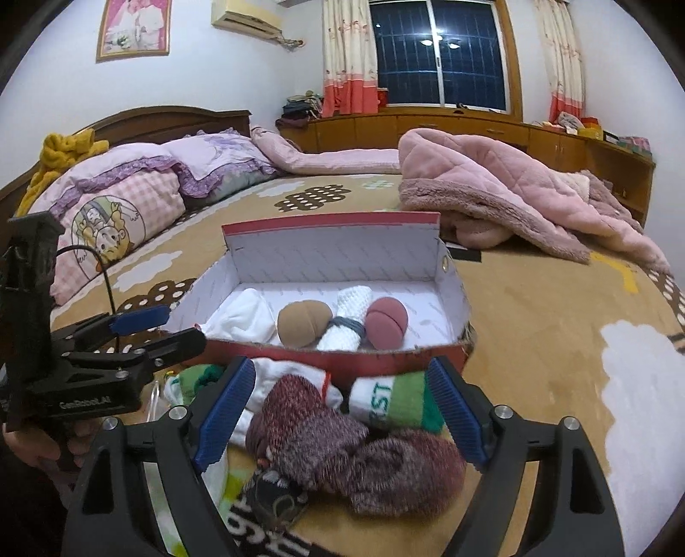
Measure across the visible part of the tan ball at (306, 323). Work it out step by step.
Actual size ≈ 4.8 cm
Edges: (277, 328), (330, 319)
Size in pixels = √((330 - 277)² + (328 - 319)²) = 54 px
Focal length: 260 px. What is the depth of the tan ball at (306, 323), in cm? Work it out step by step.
Depth = focal length · actual size / size in pixels = 260 · 4.8 / 54 = 23.1 cm
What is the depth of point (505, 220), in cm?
33.6
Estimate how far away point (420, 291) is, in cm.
30.0
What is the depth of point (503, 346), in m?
0.210
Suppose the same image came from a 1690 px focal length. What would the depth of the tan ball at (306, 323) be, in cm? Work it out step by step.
Depth = focal length · actual size / size in pixels = 1690 · 4.8 / 54 = 150.2 cm
